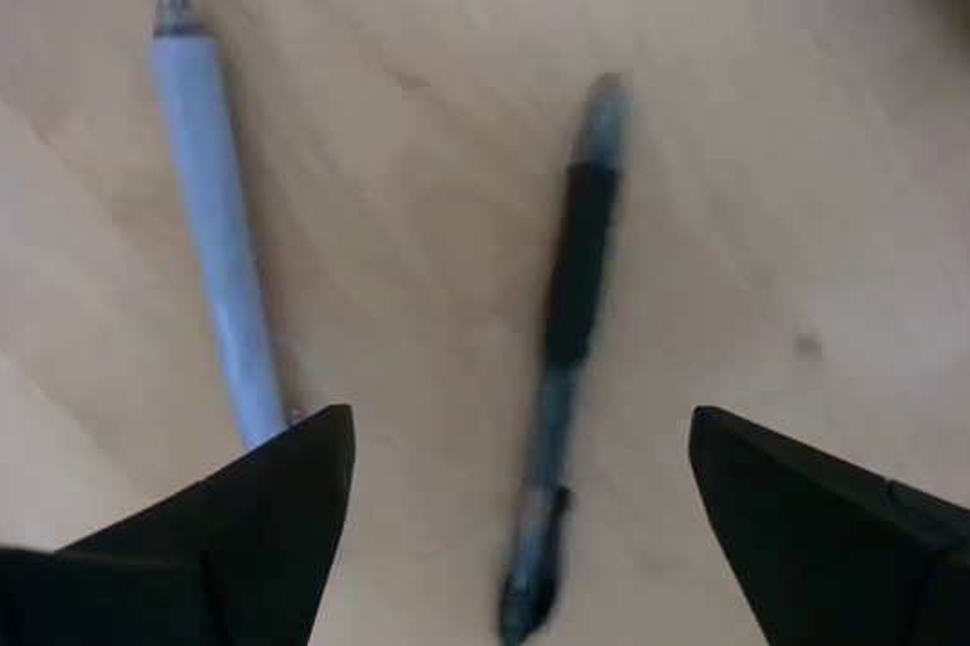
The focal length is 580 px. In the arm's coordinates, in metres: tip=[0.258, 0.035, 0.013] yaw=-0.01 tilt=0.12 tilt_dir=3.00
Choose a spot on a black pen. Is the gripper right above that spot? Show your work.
Black pen: at (560, 391)
Spot straight below the gripper: (520, 380)
Error right in the image ≈ 0.009 m
Error up in the image ≈ -0.001 m
Image right, in the arm's axes = (cos(yaw), sin(yaw)) = (cos(-0.01), sin(-0.01)) = (1.000, -0.010)
Image up, in the arm's axes = (-sin(yaw), cos(yaw)) = (0.010, 1.000)
Move = error right * image right + error up * image up = 0.009 * (1.000, -0.010) + (-0.001) * (0.010, 1.000) = (0.009, -0.001) m
Goal = tip + move = (0.258, 0.035) + (0.009, -0.001) = (0.267, 0.034) m
Length of the move = sqrt(0.009^2 + (-0.001)^2) = 0.009 m
Lined up (within 0.02 m)? 0.009 < 0.02, so yes
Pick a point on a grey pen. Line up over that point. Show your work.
Grey pen: at (216, 263)
Spot straight below the gripper: (520, 380)
Error right in the image ≈ -0.061 m
Error up in the image ≈ 0.027 m
Image right, in the arm's axes = (cos(yaw), sin(yaw)) = (cos(-0.01), sin(-0.01)) = (1.000, -0.010)
Image up, in the arm's axes = (-sin(yaw), cos(yaw)) = (0.010, 1.000)
Move = error right * image right + error up * image up = -0.061 * (1.000, -0.010) + 0.027 * (0.010, 1.000) = (-0.061, 0.028) m
Goal = tip + move = (0.258, 0.035) + (-0.061, 0.028) = (0.197, 0.063) m
Length of the move = sqrt((-0.061)^2 + 0.028^2) = 0.067 m
Already lined up (within 0.02 m)? 0.067 >= 0.02, so no
